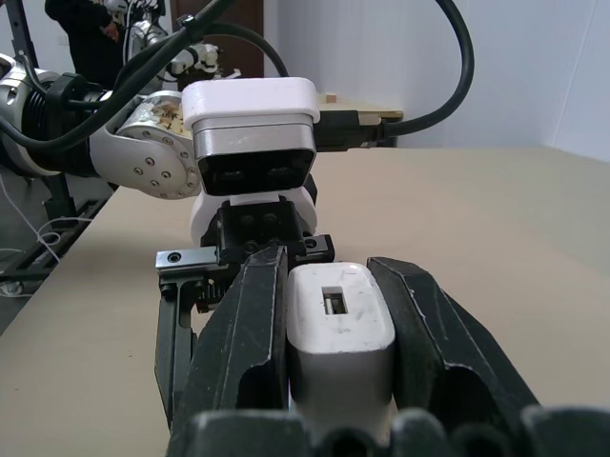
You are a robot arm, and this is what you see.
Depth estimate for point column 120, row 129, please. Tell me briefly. The camera is 8.8 inches from point column 120, row 129.
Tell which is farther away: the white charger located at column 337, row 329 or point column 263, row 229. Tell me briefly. Point column 263, row 229, it's more distant.
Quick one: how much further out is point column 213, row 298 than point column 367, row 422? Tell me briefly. My estimate is 3.3 inches.
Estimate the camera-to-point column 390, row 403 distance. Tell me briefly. About 3.1 inches.
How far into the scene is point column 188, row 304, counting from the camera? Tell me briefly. The depth is 6.0 inches.
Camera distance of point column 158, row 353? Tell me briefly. Approximately 5.0 inches.
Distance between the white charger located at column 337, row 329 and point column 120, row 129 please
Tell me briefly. Roughly 8.0 inches.
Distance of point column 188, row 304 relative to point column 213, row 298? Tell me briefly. Approximately 0.5 inches.
